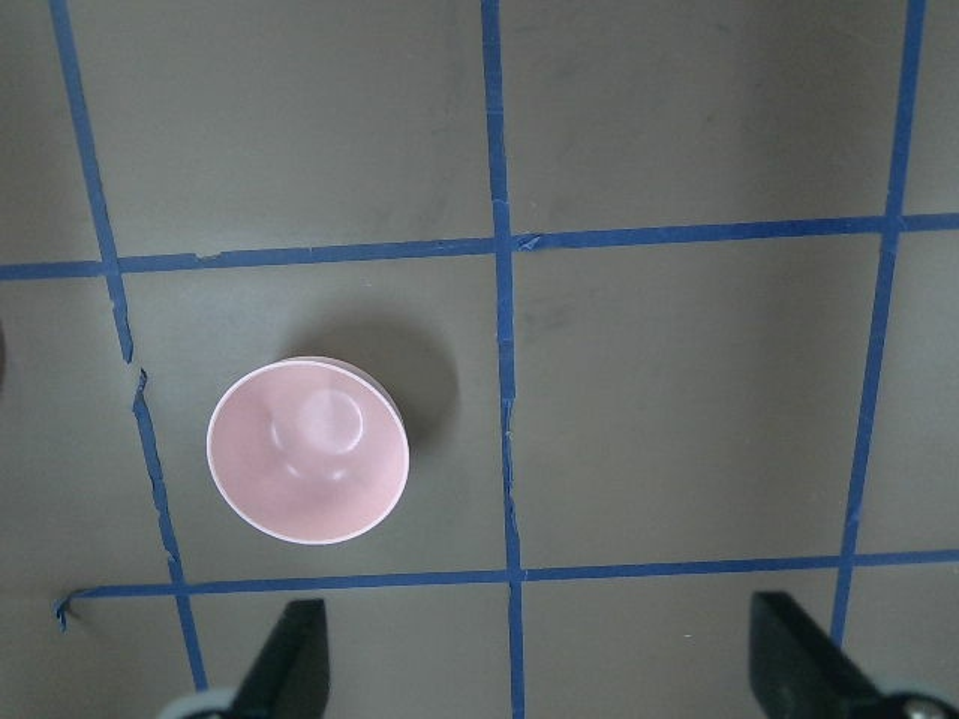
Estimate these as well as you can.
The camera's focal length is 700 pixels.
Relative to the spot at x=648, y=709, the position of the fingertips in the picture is higher.
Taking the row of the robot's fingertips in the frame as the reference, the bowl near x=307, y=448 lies above it.
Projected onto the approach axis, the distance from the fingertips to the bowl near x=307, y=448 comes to 30cm.
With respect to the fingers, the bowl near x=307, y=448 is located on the left.
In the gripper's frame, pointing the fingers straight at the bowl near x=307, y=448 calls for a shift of 13cm to the left and 3cm down.
